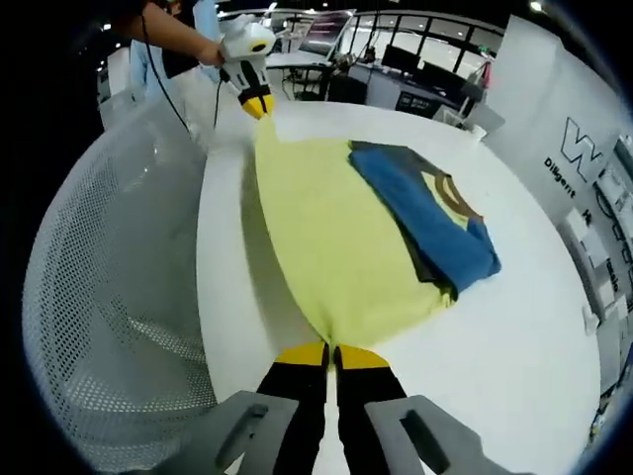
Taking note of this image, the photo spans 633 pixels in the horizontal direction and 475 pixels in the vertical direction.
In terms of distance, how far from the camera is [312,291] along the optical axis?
205 millimetres

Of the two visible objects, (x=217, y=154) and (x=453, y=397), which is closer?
(x=453, y=397)

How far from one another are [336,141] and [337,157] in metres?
0.07

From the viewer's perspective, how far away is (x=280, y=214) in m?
0.25

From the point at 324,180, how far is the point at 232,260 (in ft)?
0.60

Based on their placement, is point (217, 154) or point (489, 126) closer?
point (217, 154)

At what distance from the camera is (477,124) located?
1.55 m

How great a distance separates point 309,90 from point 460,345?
13.118 feet

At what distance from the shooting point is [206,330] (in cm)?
16.6

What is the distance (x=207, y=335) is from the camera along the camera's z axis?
0.534 feet

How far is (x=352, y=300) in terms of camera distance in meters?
0.21

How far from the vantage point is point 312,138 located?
0.39 m

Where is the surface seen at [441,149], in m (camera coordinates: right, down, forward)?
(0.334, -0.290, 0.506)

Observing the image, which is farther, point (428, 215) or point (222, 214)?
point (428, 215)

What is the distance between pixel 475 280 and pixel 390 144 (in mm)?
334

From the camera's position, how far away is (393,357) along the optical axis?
0.595 ft

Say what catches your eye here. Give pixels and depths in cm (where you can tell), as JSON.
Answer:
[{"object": "white mesh chair", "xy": [119, 297]}, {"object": "yellow hem", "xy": [336, 247], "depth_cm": 24.3}, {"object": "blue sleeve", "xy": [435, 223], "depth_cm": 28.7}]

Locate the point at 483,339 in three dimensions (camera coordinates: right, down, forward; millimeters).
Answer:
(205, 122, 202)
